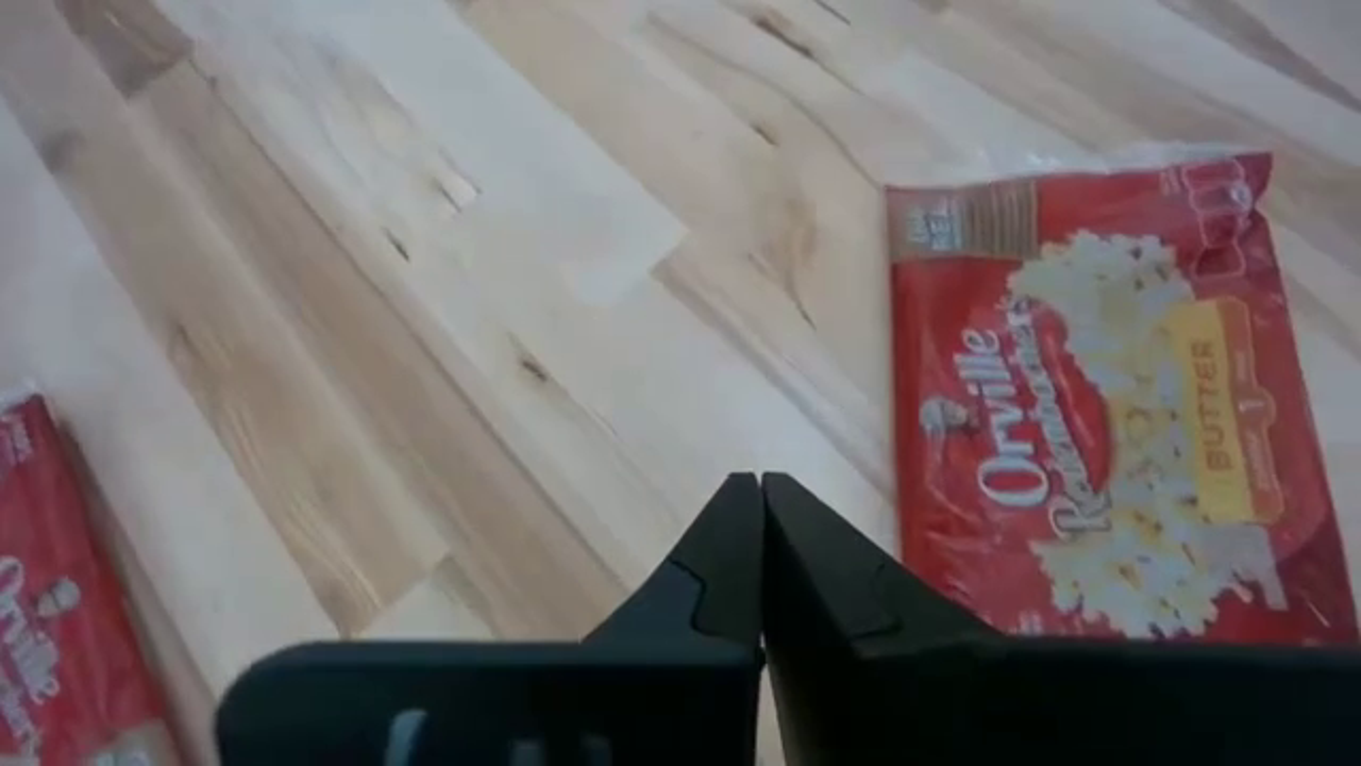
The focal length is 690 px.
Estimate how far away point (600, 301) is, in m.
0.239
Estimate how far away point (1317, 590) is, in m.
0.174
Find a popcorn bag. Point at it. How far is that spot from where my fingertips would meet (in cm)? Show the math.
Where the fingertips would meet: at (754, 503), depth ≈ 10.9 cm
Popcorn bag: at (1117, 507), depth ≈ 18.1 cm
Forward = object depth - fingertip depth = 18.1 - 10.9 = 7.2 cm
Right of the fingertips ≈ 10.3 cm
Down from the fingertips ≈ 1.4 cm
Total distance = √(forward² + right² + down²) = √(7.2² + 10.3² + 1.4²) = 12.6 cm
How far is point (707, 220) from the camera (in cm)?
24.3
